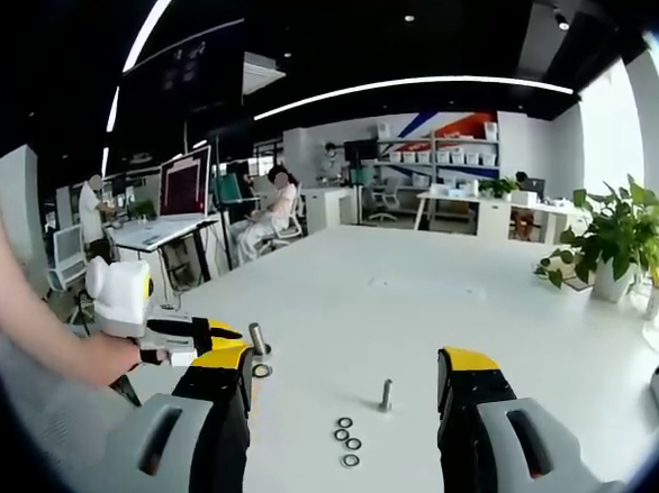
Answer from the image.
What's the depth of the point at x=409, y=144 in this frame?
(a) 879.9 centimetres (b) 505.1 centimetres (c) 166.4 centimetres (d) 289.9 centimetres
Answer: (b)
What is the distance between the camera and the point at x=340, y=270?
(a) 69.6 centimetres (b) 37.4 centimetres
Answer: (a)
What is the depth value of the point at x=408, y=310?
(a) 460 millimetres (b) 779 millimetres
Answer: (a)
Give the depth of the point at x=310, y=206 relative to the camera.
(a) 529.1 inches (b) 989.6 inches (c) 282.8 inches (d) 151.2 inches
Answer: (d)
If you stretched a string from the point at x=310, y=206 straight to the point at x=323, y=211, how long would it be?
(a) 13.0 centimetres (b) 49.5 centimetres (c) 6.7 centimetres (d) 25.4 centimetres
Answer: (d)
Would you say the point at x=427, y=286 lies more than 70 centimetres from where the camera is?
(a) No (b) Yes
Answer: (a)
